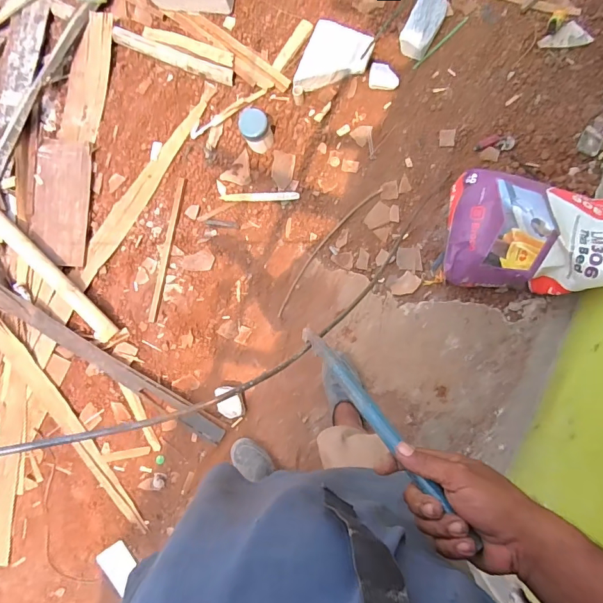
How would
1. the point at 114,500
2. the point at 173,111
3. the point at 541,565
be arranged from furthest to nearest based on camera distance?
the point at 173,111
the point at 114,500
the point at 541,565

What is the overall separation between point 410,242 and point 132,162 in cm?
97.3

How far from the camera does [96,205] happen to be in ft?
4.670

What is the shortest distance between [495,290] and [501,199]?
0.294 m

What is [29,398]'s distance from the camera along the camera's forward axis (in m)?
1.352

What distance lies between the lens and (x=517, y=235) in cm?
114.4

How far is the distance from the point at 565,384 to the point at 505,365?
187 millimetres

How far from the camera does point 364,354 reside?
1.311 metres

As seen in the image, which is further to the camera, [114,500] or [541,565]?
[114,500]

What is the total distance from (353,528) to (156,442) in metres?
1.182

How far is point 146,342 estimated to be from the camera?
1.365 metres

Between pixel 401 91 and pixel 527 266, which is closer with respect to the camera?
pixel 527 266

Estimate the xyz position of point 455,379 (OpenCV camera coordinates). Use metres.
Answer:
(0.460, 0.235, 1.259)

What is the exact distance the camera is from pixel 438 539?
1.325ft

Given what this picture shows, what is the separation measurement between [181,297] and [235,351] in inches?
9.95

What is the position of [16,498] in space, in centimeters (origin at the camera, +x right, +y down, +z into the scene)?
(-89.8, 62.0, 132.5)

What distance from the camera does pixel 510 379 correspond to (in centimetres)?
124.9

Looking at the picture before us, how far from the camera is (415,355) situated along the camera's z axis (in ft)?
4.225

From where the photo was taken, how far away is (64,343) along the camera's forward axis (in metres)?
1.365

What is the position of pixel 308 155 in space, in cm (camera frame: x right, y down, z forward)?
(2.2, -48.4, 139.2)

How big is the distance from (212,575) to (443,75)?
60.91 inches

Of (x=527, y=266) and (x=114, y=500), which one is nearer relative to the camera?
(x=527, y=266)

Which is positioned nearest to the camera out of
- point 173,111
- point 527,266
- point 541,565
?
point 541,565
